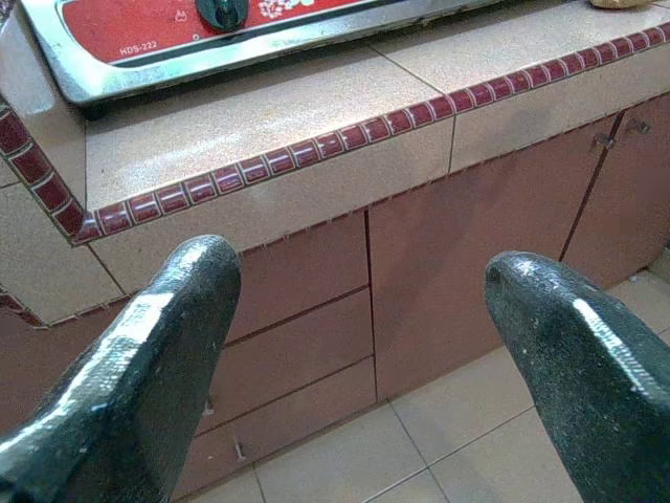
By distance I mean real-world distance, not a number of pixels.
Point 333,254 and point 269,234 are 5.7in apart.
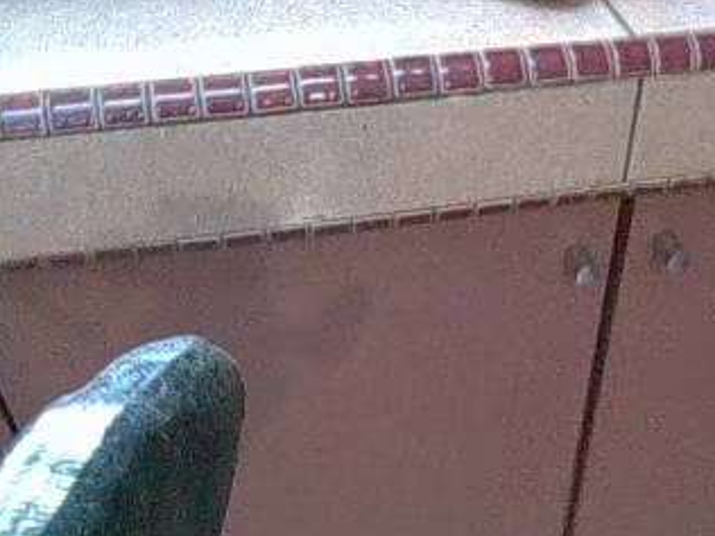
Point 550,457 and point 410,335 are 7.6in apart.
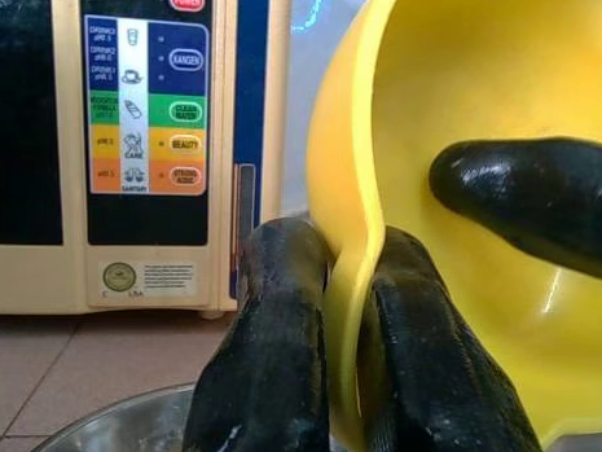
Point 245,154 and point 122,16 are 4.0in apart.
